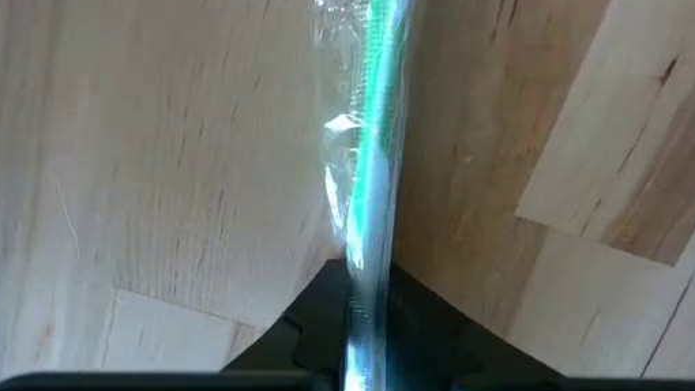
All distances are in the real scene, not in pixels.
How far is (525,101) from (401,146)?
0.087ft

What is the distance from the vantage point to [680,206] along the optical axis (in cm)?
10.1

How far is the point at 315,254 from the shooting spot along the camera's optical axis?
96mm

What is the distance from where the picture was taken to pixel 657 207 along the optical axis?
101mm

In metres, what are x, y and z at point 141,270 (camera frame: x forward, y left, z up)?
(0.095, 0.046, -0.017)

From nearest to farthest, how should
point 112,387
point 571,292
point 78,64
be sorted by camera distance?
point 112,387, point 78,64, point 571,292

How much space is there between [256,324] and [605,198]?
8.3 centimetres

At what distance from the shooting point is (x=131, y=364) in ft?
0.333

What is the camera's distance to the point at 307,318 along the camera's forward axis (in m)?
0.073

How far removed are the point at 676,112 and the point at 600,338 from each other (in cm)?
5.4

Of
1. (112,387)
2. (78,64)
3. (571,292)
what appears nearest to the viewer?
(112,387)

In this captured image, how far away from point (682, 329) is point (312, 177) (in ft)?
0.320

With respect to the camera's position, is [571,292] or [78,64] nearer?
[78,64]

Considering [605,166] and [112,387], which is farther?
[605,166]

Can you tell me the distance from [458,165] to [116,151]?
0.071 meters

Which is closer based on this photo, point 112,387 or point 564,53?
point 112,387

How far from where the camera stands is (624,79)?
0.093 meters

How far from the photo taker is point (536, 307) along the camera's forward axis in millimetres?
106

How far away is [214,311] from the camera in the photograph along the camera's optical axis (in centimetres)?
9.9

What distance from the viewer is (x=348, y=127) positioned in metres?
0.090

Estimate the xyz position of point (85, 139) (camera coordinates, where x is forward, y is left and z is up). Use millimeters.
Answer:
(87, 54, 11)

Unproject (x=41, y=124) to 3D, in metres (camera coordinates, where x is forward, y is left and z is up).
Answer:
(0.086, 0.062, 0.014)

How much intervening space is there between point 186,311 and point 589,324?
0.315 ft
